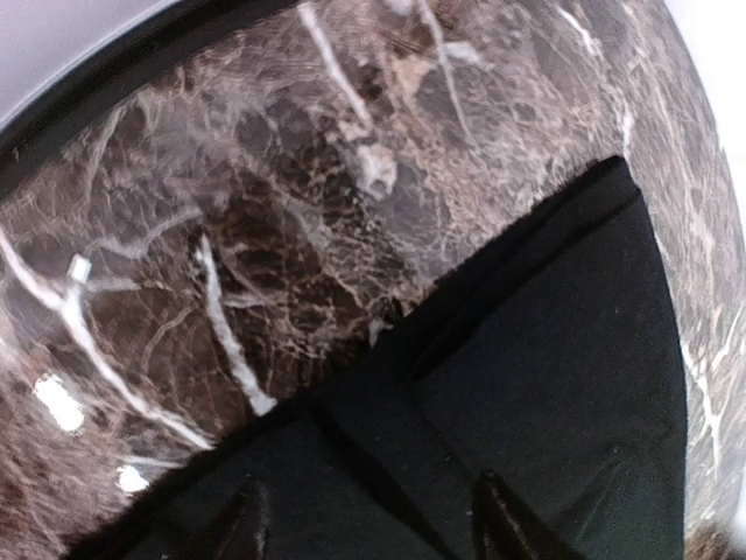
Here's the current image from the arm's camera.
Distance from the end of the fingers to the black cloth at (527, 390), please.
Answer: 8 centimeters
